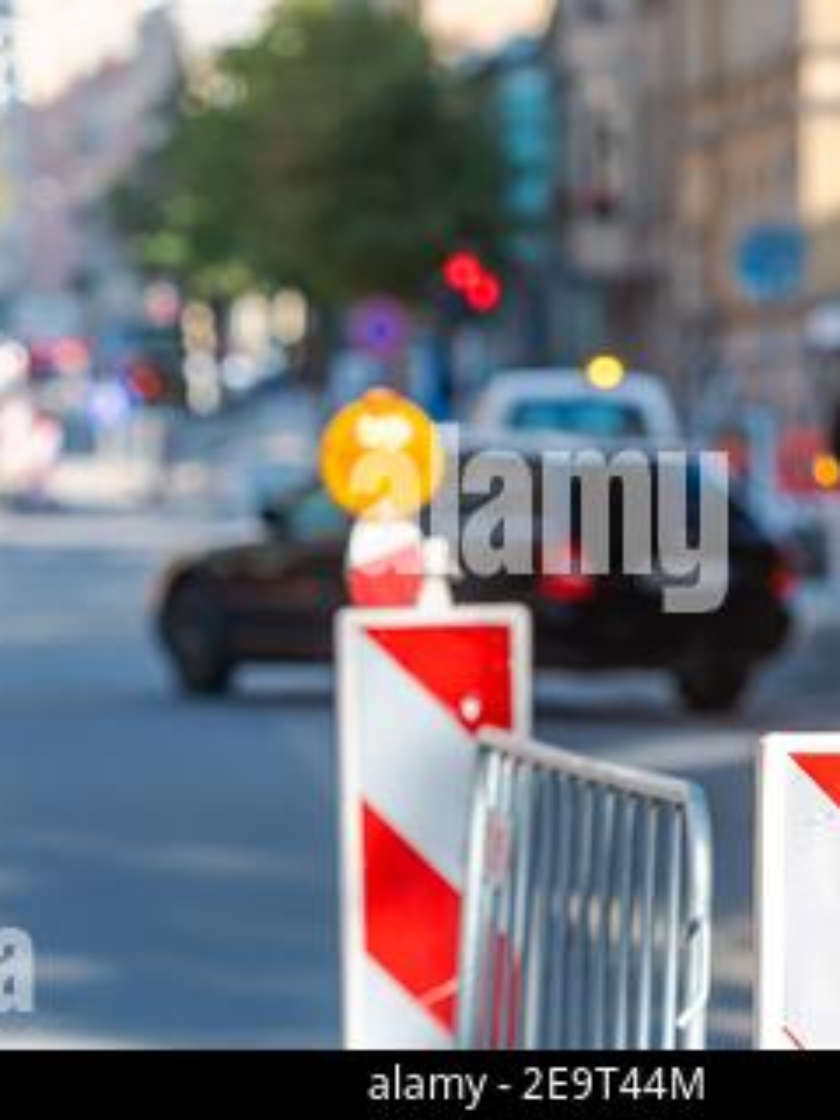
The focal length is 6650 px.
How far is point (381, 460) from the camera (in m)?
12.656
